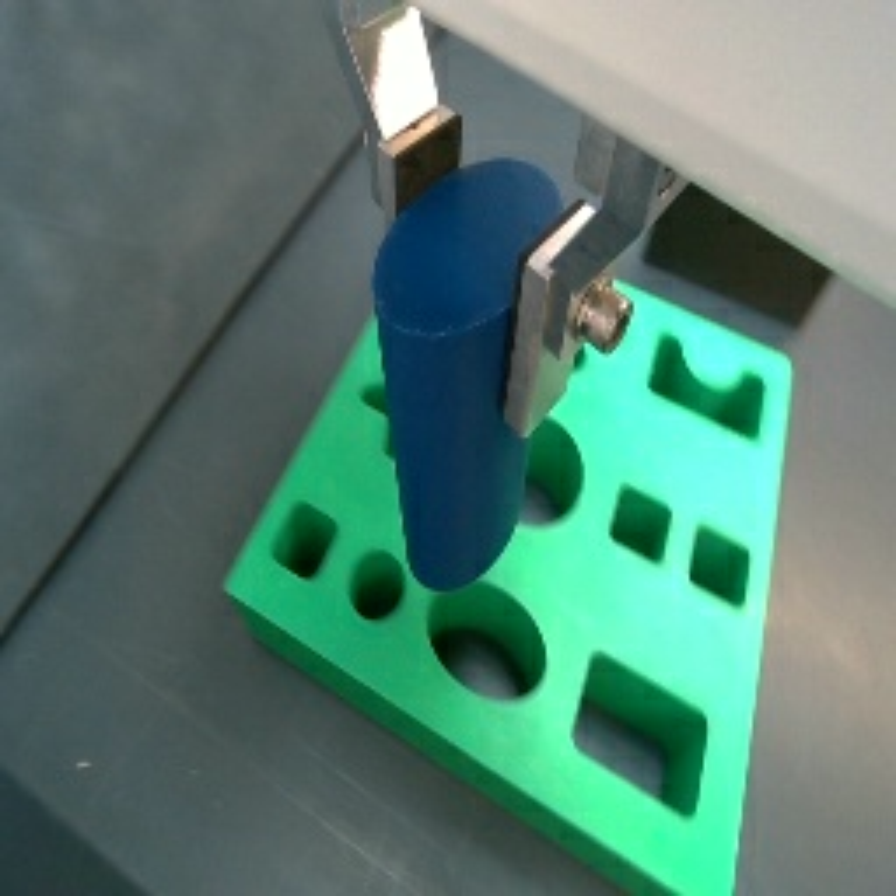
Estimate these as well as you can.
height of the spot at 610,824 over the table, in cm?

It's 4.9 cm up.

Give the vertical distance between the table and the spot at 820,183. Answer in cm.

Its height is 25.1 cm.

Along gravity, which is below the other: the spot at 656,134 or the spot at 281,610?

It's the spot at 281,610.

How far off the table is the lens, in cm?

The camera is at 28.8 cm.

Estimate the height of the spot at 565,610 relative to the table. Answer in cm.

Its height is 4.9 cm.

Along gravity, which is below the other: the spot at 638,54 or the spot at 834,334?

It's the spot at 834,334.

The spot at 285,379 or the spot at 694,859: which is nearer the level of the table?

It's the spot at 285,379.

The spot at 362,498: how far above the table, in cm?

Its height is 4.9 cm.

